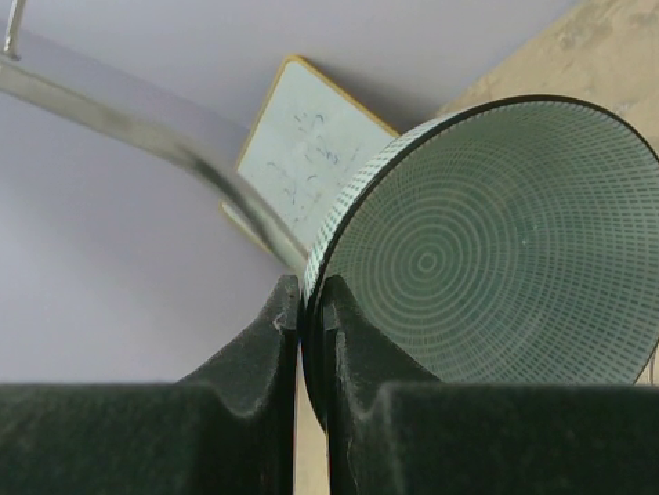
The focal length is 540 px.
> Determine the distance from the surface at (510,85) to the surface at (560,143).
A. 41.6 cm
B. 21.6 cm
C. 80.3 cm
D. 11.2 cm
A
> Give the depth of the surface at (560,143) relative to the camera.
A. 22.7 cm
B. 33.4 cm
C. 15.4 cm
C
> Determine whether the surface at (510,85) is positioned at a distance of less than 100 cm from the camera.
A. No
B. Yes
B
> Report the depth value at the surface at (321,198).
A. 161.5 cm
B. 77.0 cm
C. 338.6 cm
B
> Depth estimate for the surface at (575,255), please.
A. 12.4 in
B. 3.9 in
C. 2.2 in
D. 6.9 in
D
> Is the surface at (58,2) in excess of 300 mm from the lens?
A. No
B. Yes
B
